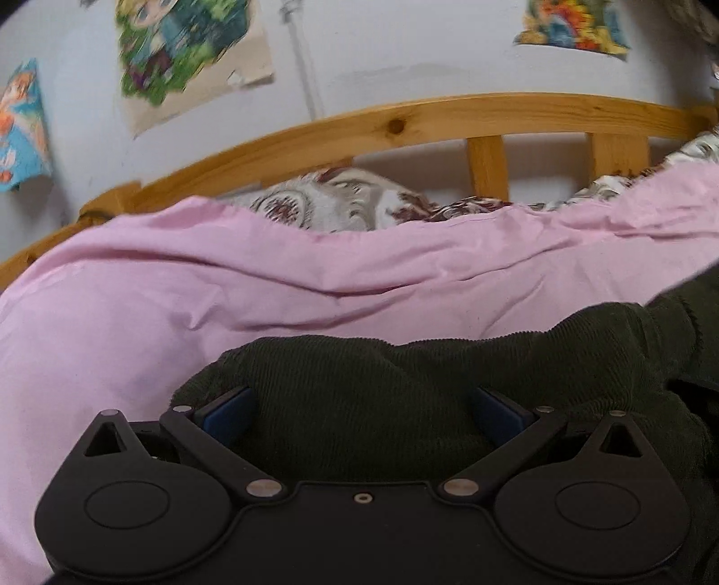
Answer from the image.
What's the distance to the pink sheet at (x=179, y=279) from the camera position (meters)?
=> around 0.217 meters
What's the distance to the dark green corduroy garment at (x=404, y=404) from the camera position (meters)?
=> around 0.130 meters
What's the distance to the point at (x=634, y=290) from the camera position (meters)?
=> around 0.202 meters
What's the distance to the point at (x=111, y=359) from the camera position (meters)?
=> around 0.153 meters
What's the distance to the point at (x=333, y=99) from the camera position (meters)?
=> around 0.410 meters
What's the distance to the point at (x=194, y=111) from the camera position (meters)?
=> around 0.410 meters
